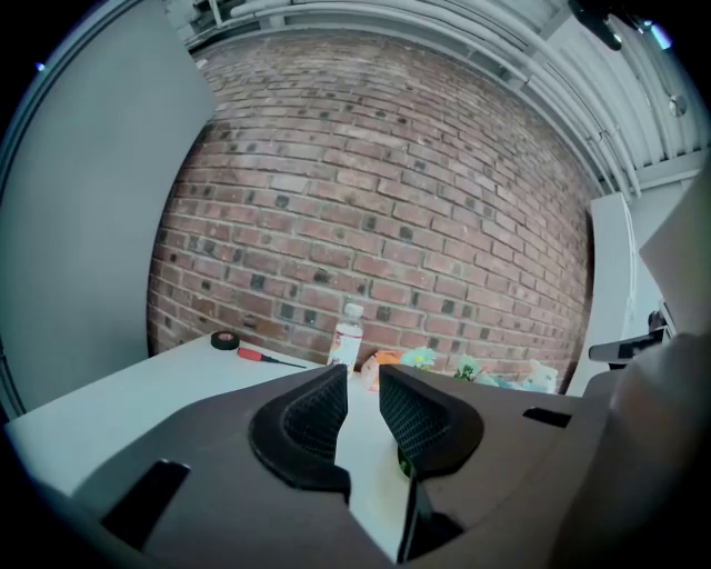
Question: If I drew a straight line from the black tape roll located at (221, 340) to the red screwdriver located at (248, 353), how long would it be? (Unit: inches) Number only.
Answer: 3.3

